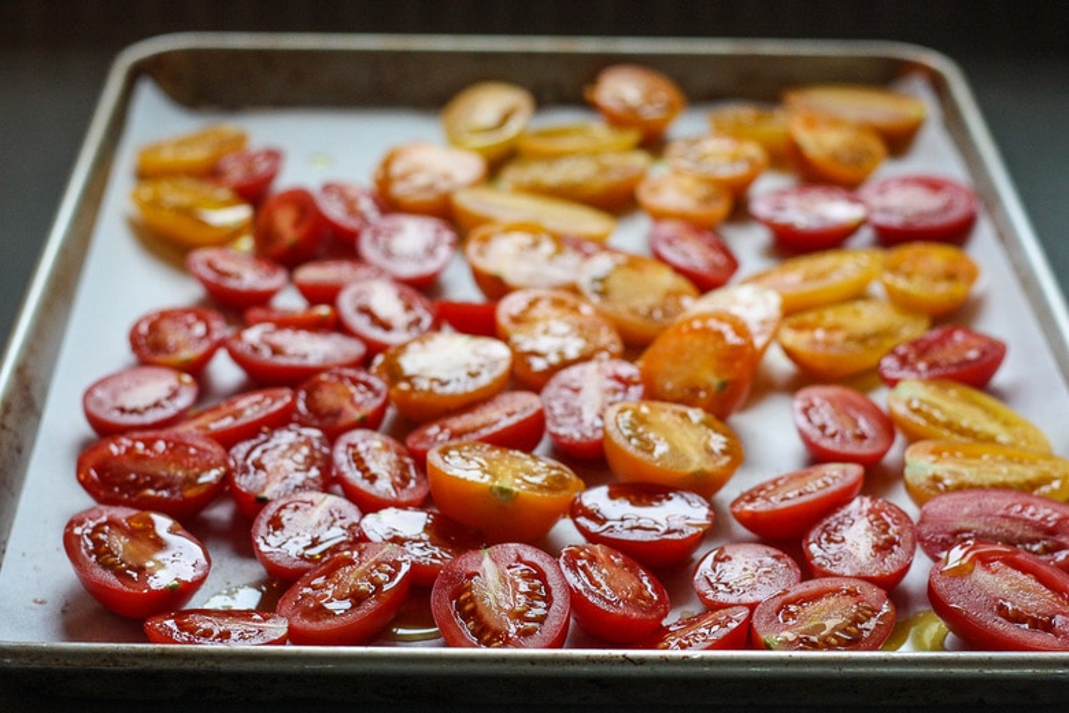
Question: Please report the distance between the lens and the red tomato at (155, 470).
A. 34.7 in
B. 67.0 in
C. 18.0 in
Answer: C.

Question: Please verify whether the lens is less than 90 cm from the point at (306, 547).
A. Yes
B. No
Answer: A.

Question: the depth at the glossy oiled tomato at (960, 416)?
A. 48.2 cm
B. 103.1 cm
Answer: A.

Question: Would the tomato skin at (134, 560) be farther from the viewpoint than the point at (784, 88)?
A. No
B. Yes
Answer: A.

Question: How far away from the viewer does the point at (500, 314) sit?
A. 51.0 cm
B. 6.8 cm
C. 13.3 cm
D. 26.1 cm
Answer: A.

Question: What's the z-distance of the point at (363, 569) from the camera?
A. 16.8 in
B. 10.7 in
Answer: A.

